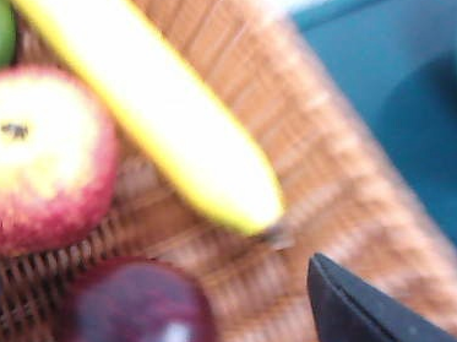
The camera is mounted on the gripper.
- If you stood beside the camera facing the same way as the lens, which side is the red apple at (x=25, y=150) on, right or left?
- Left
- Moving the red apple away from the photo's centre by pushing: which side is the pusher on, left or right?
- Right
